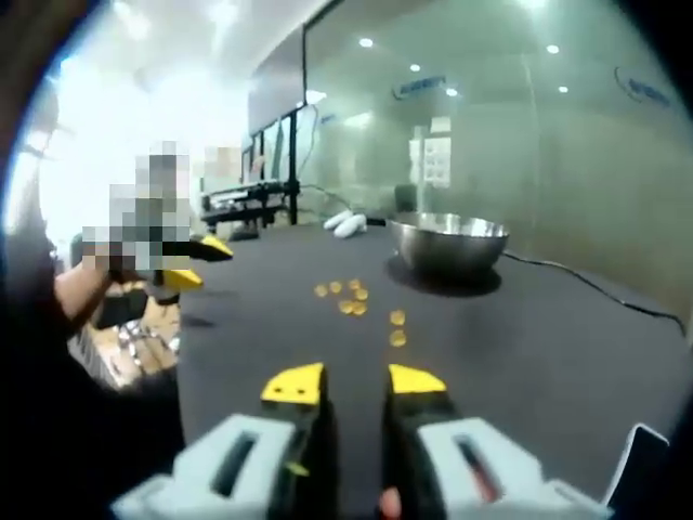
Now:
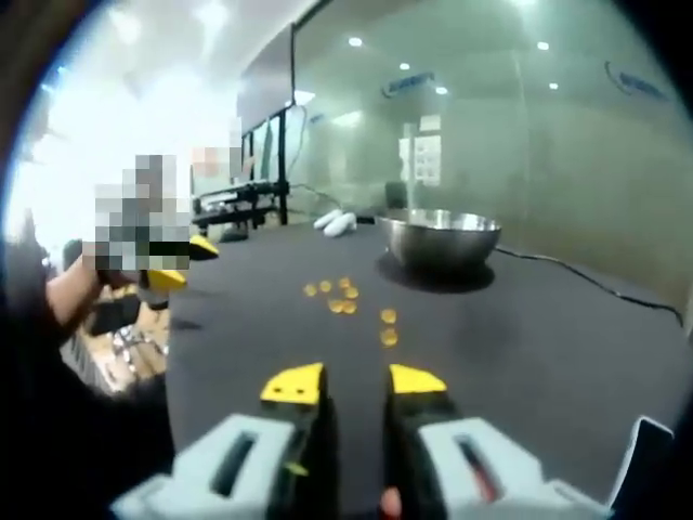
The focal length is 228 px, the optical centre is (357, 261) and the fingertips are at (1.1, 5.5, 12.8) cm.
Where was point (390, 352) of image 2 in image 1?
[397, 353]
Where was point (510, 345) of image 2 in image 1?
[513, 348]
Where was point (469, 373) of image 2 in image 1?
[472, 374]
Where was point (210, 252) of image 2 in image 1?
[224, 254]
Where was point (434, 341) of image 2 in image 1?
[441, 343]
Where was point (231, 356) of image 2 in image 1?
[242, 354]
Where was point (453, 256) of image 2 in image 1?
[461, 261]
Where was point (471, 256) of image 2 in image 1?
[479, 261]
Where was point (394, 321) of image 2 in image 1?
[403, 323]
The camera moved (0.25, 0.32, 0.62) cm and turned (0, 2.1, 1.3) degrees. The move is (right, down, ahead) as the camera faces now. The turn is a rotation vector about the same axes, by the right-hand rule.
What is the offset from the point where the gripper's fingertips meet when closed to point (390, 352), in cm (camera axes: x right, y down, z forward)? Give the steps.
In image 1: (397, 353)
Lens distortion: small
Without the rotation = (397, 353) rotated by (0, -2.1, -1.3) degrees = (390, 352)
Shift in x = 390 - 390 = 0 px, too small to triangulate
Depth: about 18.7 cm
Right of the camera: about 2.9 cm
Down from the camera: about 8.0 cm
From the fingertips = (right, down, depth) - fingertips = (2.9, 8.0, 18.7) - (1.1, 5.5, 12.8) = (1.8, 2.5, 5.9) cm
Between the fingers? no
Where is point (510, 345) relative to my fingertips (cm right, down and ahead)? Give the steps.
In image 1: (513, 348)
Lens distortion: too large to triangulate
Depth: about 17.6 cm
Right of the camera: about 15.1 cm
Down from the camera: about 8.2 cm
From the fingertips = (right, down, depth) - fingertips = (15.1, 8.2, 17.6) - (1.1, 5.5, 12.8) = (14.0, 2.7, 4.8) cm
Between the fingers? no
